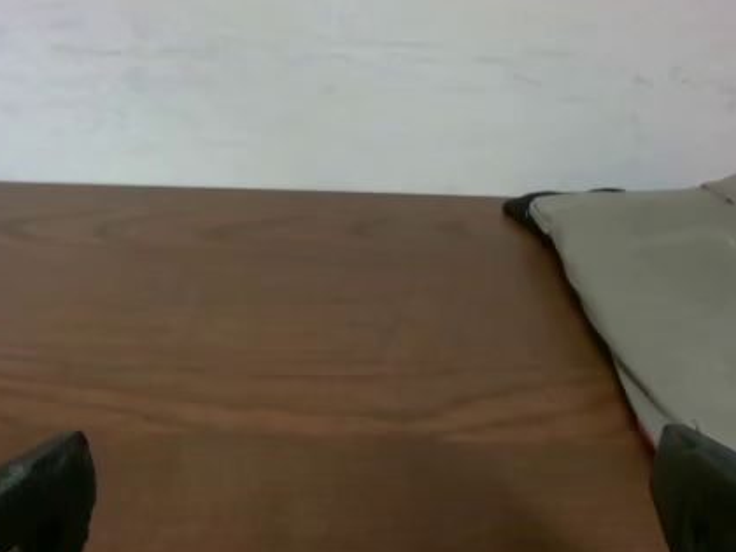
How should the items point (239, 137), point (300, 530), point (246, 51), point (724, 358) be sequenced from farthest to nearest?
point (239, 137) → point (246, 51) → point (724, 358) → point (300, 530)

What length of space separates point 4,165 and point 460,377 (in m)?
0.53

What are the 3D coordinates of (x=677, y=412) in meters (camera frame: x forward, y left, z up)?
(0.330, -0.180, -0.080)

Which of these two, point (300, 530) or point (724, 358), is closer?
point (300, 530)

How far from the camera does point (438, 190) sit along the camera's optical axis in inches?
23.29

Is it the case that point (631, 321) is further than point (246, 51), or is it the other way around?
point (246, 51)

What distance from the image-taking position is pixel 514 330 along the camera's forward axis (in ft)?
1.35

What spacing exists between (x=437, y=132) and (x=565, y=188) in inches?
5.80

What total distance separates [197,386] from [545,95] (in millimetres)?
409

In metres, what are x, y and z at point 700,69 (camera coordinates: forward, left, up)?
(0.522, -0.309, 0.193)

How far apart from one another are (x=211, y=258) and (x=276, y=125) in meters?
0.16

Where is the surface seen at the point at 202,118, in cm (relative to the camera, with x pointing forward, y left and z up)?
(56.1, 16.4, 15.6)

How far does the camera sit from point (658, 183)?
0.58 metres

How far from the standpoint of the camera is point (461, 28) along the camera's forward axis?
0.51 m

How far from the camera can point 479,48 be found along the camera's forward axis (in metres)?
0.52

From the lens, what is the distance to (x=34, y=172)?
1.964ft

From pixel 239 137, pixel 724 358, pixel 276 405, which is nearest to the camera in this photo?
pixel 276 405

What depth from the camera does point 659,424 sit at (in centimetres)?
32.7

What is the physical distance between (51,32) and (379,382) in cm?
45.3

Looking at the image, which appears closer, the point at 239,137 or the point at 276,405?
the point at 276,405

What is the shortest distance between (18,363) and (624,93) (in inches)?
21.57

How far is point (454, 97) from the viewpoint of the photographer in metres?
0.54

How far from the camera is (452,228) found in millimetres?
545
